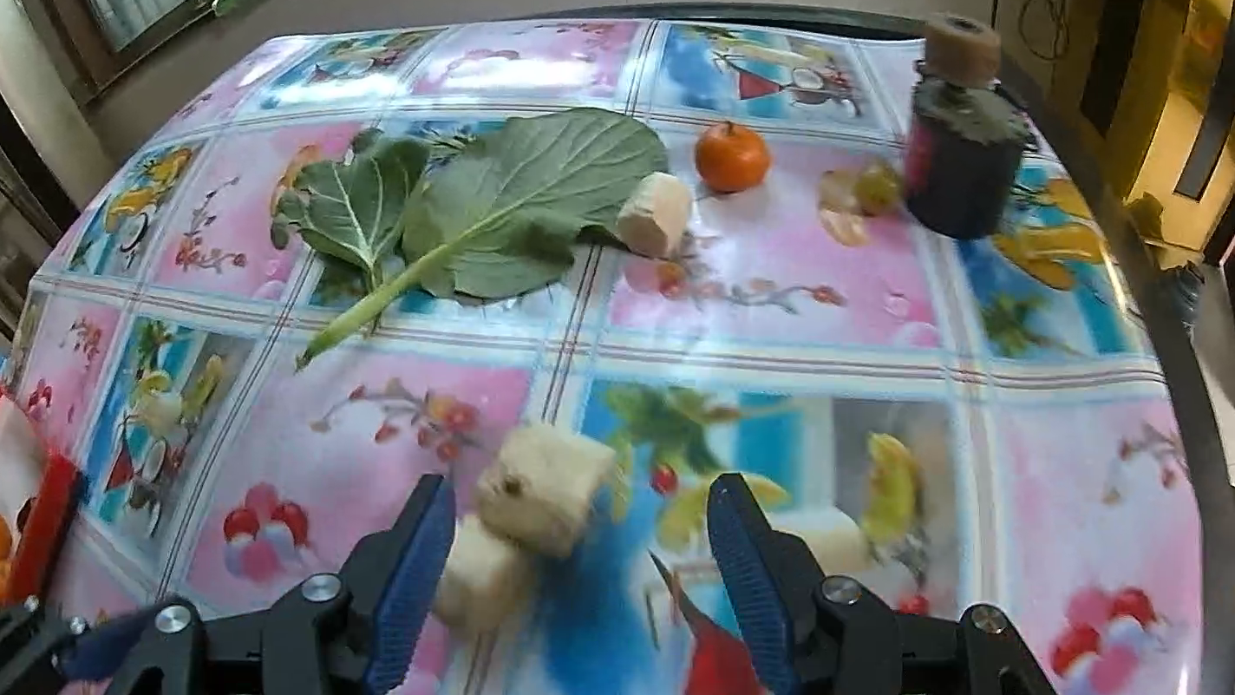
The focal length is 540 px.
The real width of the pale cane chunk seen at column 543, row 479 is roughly three centimetres.
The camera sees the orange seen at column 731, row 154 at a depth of twenty-one centimetres.
